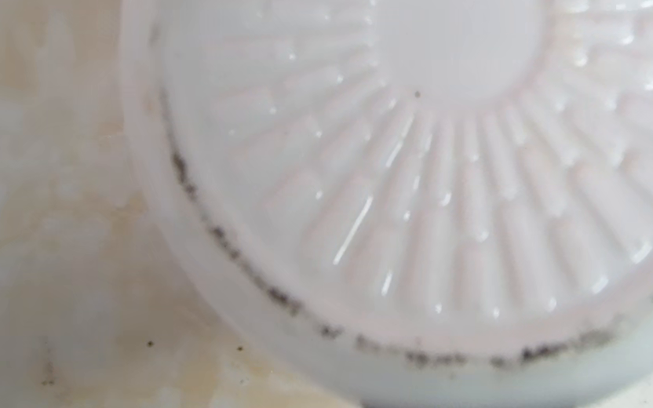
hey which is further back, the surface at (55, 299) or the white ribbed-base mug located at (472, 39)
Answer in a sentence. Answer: Of the surface at (55, 299) and the white ribbed-base mug located at (472, 39), the one farther from the camera is the surface at (55, 299).
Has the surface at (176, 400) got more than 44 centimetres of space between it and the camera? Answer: no
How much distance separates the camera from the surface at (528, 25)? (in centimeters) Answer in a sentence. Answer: From the viewpoint of this photo, the surface at (528, 25) is 5.8 centimetres away.
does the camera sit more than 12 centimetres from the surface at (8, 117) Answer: yes
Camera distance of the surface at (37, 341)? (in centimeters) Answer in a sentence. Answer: Seen from the camera, the surface at (37, 341) lies at a depth of 22.2 centimetres.
